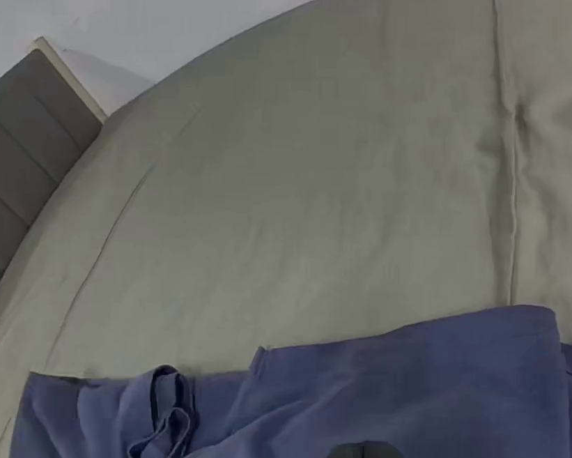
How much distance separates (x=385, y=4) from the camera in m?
0.64

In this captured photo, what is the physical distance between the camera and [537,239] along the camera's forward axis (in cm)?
19.8

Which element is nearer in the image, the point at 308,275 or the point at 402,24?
the point at 308,275

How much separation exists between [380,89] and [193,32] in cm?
85.9

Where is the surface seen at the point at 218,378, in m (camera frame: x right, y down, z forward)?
(-0.046, 0.093, 0.240)

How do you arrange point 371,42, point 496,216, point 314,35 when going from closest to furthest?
1. point 496,216
2. point 371,42
3. point 314,35

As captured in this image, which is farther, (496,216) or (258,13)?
(258,13)

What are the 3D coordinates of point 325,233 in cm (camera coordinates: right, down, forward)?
(2.9, 0.3, 29.4)

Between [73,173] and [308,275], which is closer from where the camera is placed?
[308,275]

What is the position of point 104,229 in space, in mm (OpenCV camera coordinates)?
(-262, -5, 542)

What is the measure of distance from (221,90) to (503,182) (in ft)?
1.83

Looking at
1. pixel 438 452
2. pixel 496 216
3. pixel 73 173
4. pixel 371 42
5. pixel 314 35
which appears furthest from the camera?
pixel 73 173

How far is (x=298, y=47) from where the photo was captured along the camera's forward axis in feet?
2.15

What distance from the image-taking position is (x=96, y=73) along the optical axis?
3.842ft

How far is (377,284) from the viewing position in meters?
0.24

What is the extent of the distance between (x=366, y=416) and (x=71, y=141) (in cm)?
123.3

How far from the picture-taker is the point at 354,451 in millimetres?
89

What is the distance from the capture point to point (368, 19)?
606mm

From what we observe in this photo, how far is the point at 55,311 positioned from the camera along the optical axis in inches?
18.55

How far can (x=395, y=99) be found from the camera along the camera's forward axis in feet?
1.24

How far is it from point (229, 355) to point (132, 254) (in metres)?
0.23

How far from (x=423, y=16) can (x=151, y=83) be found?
36.50 inches

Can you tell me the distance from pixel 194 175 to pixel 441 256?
1.126ft
